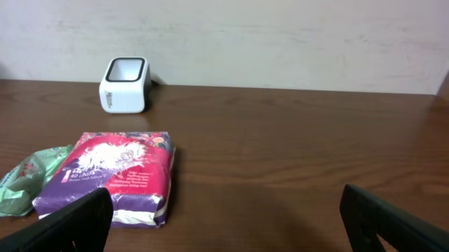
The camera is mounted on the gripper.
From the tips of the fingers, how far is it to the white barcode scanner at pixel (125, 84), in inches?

16.6 inches

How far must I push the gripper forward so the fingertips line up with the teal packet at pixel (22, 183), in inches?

5.1 inches

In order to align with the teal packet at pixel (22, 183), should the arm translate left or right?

left

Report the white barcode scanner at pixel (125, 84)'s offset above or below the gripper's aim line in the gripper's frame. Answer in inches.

down by 1.7 inches

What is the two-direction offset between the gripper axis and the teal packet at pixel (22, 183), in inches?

left by 8.8 inches; down by 3.6 inches

